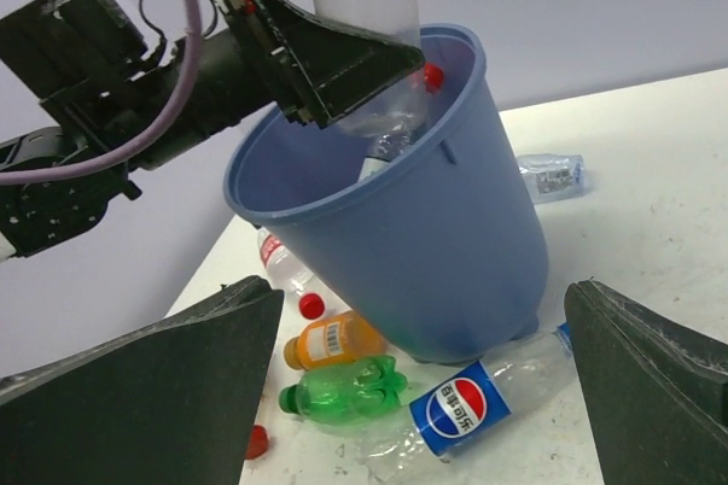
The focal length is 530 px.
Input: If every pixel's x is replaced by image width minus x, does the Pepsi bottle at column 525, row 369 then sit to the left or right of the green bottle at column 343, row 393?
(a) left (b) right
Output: (a) left
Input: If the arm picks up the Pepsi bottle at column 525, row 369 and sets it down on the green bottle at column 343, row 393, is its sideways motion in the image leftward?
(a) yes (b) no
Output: (a) yes
